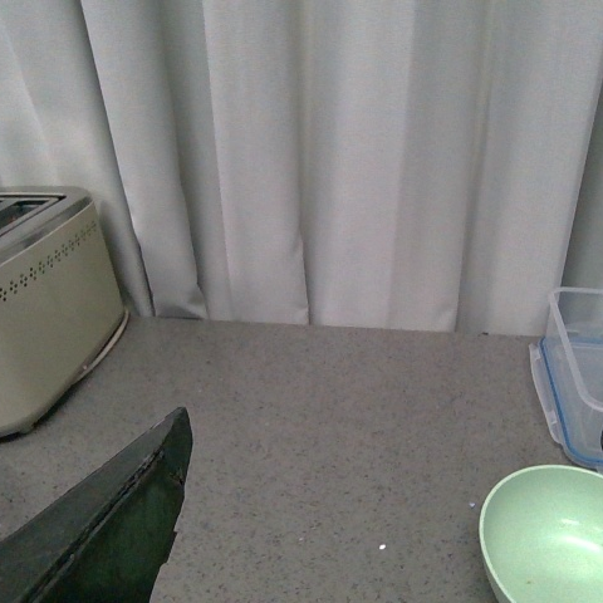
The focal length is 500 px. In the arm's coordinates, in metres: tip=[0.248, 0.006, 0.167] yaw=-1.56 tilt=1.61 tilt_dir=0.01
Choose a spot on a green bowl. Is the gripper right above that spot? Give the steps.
Green bowl: pixel (565, 542)
Going straight down, the gripper lands: below the image
Gap right in the image ≈ 0.150 m
Gap up in the image ≈ 0.174 m
Image right, in the arm's axes = (cos(yaw), sin(yaw)) = (cos(-1.56), sin(-1.56)) = (0.011, -1.000)
Image up, in the arm's axes = (-sin(yaw), cos(yaw)) = (1.000, 0.011)
Move = gap right × image right + gap up × image up = 0.150 × (0.011, -1.000) + 0.174 × (1.000, 0.011) = (0.176, -0.148) m
Target = tip + move = (0.248, 0.006) + (0.176, -0.148) = (0.424, -0.142) m
Distance to move = √(0.176² + (-0.148)²) = 0.230 m
Lined up (within 0.02 m)? 0.230 ≥ 0.02, so no
